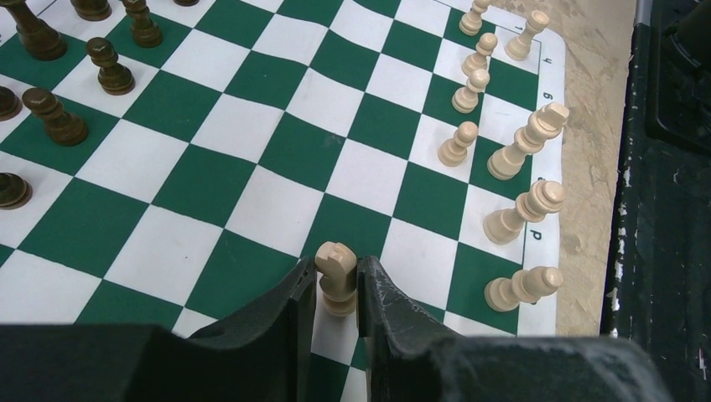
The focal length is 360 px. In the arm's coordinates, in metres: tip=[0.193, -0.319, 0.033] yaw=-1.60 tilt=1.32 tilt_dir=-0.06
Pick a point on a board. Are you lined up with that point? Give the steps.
Board: at (260, 155)
Spot straight below the gripper: (342, 265)
Offset right in the picture ~ -0.043 m
Offset up in the picture ~ 0.063 m
Picture right, in the arm's axes = (cos(yaw), sin(yaw)) = (cos(-1.60), sin(-1.60)) = (-0.029, -1.000)
Picture up, in the arm's axes = (-sin(yaw), cos(yaw)) = (1.000, -0.029)
Move = offset right * picture right + offset up * picture up = -0.043 * (-0.029, -1.000) + 0.063 * (1.000, -0.029) = (0.064, 0.041) m
Goal = tip + move = (0.193, -0.319) + (0.064, 0.041) = (0.257, -0.278) m
Length of the move = sqrt(0.064**2 + 0.041**2) = 0.076 m
Lined up (within 0.02 m)? 0.076 >= 0.02, so no
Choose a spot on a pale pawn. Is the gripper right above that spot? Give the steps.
Pale pawn: at (453, 148)
Spot straight below the gripper: (342, 265)
Offset right in the picture ~ 0.061 m
Offset up in the picture ~ 0.074 m
Picture right, in the arm's axes = (cos(yaw), sin(yaw)) = (cos(-1.60), sin(-1.60)) = (-0.029, -1.000)
Picture up, in the arm's axes = (-sin(yaw), cos(yaw)) = (1.000, -0.029)
Move = offset right * picture right + offset up * picture up = 0.061 * (-0.029, -1.000) + 0.074 * (1.000, -0.029) = (0.072, -0.063) m
Goal = tip + move = (0.193, -0.319) + (0.072, -0.063) = (0.265, -0.382) m
Length of the move = sqrt(0.072**2 + (-0.063)**2) = 0.096 m
Lined up (within 0.02 m)? 0.096 >= 0.02, so no
